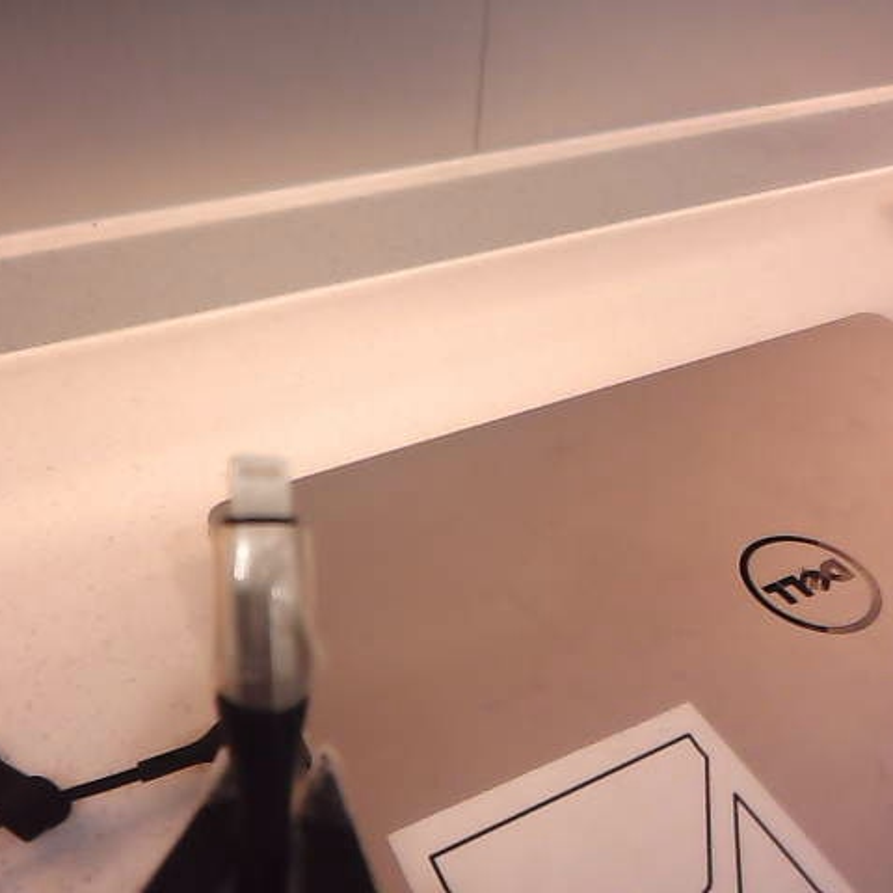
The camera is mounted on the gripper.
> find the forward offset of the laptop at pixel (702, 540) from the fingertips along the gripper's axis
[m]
0.165 meters.
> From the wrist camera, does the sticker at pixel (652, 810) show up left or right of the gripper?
Right.
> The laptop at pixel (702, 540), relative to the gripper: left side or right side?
Right.
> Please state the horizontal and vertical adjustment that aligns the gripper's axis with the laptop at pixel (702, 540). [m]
0.120 meters to the right, 0.081 meters down.
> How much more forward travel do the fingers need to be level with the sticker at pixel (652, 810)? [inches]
2.9 inches.
